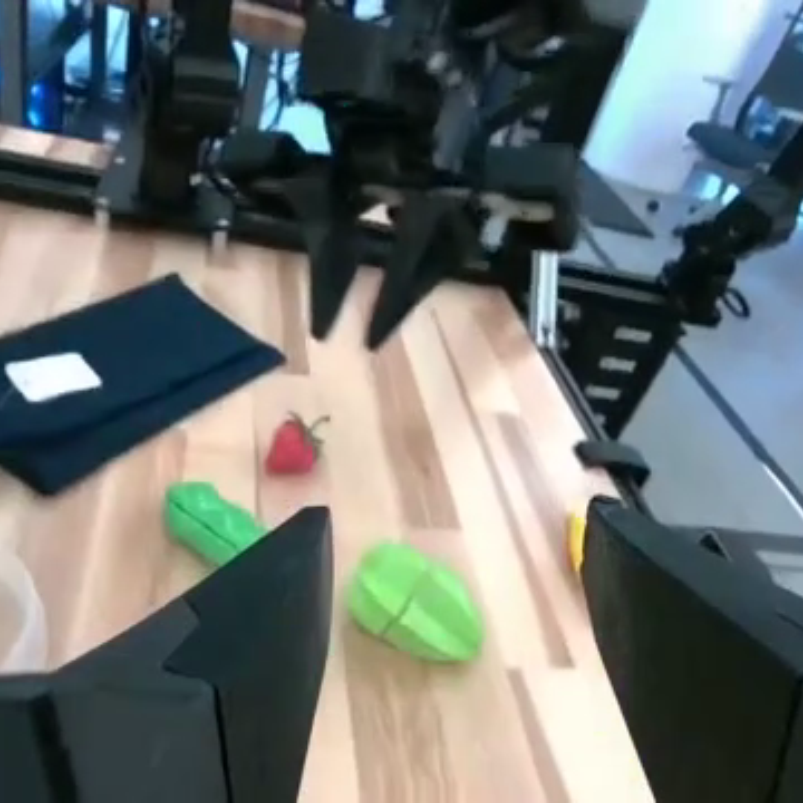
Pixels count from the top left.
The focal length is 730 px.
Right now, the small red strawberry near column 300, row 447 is 35.6 cm from the gripper tips.
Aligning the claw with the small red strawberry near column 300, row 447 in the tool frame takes 6.6 cm left and 12.4 cm down.
